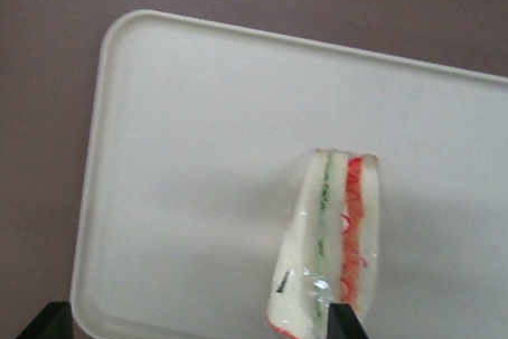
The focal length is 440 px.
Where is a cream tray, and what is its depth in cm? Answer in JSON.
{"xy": [189, 177], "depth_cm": 33.6}
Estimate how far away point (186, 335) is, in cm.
36.0
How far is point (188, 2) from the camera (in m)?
0.315
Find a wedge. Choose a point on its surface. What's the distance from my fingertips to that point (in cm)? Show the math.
Where the fingertips would meet: at (203, 309), depth ≈ 16.3 cm
Wedge: at (332, 246), depth ≈ 28.6 cm
Forward = object depth − fingertip depth = 28.6 − 16.3 = 12.3 cm
Right of the fingertips ≈ 7.6 cm
Down from the fingertips ≈ -0.2 cm
Total distance = √(forward² + right² + down²) = √(12.3² + 7.6² + (-0.2)²) = 14.5 cm
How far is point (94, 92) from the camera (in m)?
0.332
